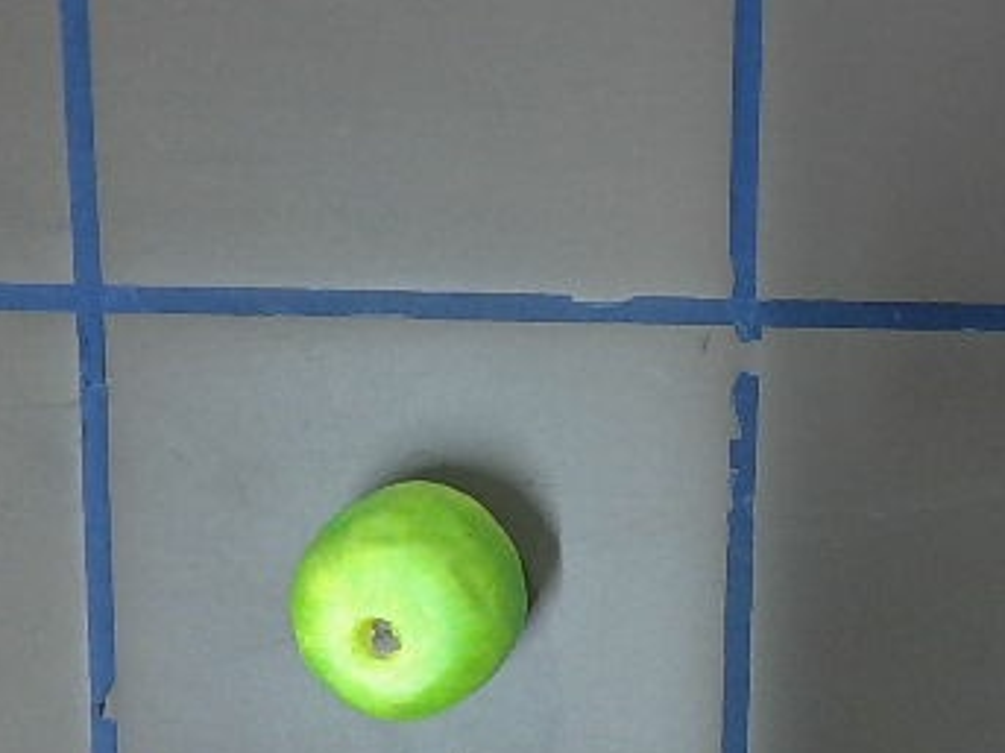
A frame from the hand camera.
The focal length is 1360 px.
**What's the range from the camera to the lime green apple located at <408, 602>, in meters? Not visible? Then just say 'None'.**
About 0.446 metres.

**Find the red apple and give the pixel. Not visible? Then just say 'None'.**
None

